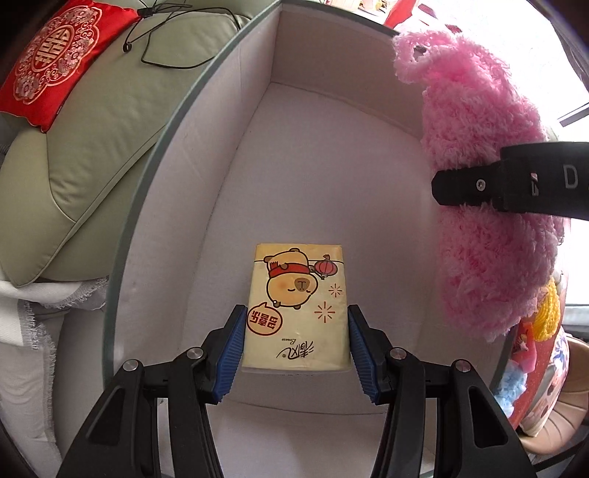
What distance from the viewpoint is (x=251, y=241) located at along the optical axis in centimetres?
16.5

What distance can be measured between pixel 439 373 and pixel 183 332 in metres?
0.168

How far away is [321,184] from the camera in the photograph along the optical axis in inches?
6.91

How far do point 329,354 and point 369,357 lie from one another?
27mm

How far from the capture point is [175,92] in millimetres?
234

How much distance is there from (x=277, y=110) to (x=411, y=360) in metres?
0.205

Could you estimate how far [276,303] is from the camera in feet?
0.349

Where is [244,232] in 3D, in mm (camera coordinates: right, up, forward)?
(-38, 14, 165)

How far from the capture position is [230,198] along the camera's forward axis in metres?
0.165

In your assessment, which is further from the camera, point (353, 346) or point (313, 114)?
point (313, 114)

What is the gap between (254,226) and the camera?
0.166 meters

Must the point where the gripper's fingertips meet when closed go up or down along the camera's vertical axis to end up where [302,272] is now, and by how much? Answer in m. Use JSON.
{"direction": "up", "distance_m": 0.024}

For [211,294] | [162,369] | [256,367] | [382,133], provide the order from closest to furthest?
[162,369] < [256,367] < [211,294] < [382,133]

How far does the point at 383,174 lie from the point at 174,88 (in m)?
0.307

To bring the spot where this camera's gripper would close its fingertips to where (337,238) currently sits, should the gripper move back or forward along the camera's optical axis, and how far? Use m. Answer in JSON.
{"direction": "forward", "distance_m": 0.044}

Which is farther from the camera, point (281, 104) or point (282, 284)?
point (281, 104)

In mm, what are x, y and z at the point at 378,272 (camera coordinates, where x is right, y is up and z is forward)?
(67, -17, 178)

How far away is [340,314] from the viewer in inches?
4.09

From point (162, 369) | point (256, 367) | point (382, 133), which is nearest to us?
point (162, 369)

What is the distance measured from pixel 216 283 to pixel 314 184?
0.352ft

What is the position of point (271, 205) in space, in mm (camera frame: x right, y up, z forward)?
(-19, 35, 169)

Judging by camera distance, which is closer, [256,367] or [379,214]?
[256,367]

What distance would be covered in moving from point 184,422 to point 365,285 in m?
0.160

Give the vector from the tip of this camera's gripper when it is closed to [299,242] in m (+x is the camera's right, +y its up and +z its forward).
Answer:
(0.002, 0.042, 0.039)

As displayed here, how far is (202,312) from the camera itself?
156 millimetres

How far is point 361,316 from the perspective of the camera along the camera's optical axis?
9.8 centimetres

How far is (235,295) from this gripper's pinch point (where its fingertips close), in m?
0.054
